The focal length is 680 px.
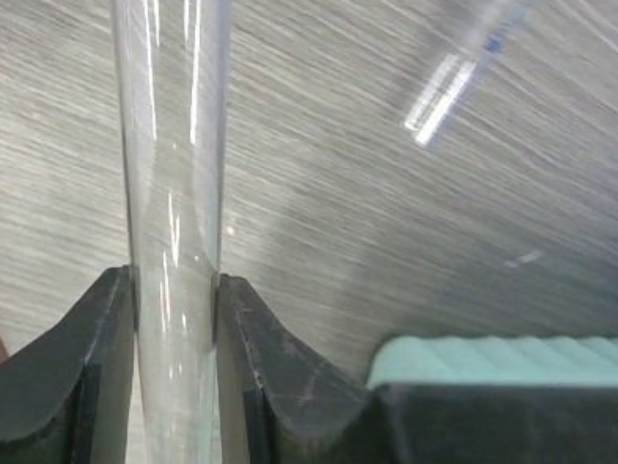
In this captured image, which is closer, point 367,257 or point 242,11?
point 242,11

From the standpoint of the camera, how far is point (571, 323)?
0.458 metres

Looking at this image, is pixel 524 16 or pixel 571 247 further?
pixel 571 247

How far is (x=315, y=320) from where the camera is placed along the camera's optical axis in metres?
0.355

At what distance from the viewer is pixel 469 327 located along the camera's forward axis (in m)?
0.413

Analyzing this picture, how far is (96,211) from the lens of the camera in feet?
0.877

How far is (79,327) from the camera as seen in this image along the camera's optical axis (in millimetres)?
99

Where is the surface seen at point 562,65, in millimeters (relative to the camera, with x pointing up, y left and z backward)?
(81, -120, -351)

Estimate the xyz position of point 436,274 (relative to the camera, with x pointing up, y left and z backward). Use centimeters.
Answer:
(-2.2, -6.5, -38.0)

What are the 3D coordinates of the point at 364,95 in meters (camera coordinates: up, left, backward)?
(0.060, -0.022, -0.304)

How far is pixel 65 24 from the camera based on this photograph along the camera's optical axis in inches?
8.94

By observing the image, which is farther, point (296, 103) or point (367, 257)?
point (367, 257)

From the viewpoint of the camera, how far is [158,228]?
121mm

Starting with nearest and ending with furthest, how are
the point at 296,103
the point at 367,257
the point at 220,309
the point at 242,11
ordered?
the point at 220,309, the point at 242,11, the point at 296,103, the point at 367,257

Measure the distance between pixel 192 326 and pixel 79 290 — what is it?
16.3 centimetres

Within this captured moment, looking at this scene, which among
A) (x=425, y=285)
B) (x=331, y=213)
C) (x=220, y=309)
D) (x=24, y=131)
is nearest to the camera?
(x=220, y=309)

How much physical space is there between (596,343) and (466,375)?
13.7 centimetres

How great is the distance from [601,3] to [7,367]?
33.8cm

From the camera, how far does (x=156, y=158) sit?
0.367 feet

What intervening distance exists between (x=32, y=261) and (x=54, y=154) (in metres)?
0.048

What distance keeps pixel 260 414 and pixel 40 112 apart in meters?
0.203

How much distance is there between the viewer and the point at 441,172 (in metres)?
0.347

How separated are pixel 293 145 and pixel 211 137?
0.186 metres
